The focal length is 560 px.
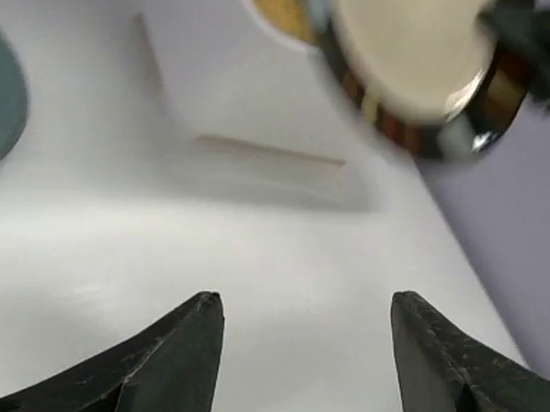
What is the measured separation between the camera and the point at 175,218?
510mm

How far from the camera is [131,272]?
1.481ft

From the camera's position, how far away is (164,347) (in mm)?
102

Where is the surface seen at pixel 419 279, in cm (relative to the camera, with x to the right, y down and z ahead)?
(19.1, 9.6, 71.3)

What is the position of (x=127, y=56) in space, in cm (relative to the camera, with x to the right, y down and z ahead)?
(-14.8, -15.1, 58.9)

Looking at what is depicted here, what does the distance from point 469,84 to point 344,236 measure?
12.64 inches

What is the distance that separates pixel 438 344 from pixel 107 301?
0.36m

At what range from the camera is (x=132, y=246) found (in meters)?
0.47

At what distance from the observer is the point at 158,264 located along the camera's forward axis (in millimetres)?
471

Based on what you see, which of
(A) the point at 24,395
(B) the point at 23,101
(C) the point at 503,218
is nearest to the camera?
(A) the point at 24,395

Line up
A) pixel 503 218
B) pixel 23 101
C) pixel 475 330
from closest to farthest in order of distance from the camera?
pixel 23 101 → pixel 475 330 → pixel 503 218

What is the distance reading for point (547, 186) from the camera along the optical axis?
764 mm

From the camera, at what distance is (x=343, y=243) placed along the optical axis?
0.65 metres

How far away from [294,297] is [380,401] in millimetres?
135

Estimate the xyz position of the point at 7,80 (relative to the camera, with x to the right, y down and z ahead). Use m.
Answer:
(-0.207, -0.097, 0.459)

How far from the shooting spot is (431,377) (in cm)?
9.3

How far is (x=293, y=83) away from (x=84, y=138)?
188mm

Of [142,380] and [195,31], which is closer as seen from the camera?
[142,380]

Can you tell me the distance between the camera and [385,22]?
337mm

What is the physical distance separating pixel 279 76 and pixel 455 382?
442mm

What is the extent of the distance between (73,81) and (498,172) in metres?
0.59

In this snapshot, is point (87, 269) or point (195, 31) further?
point (195, 31)

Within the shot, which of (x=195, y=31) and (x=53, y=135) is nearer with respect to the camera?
(x=53, y=135)
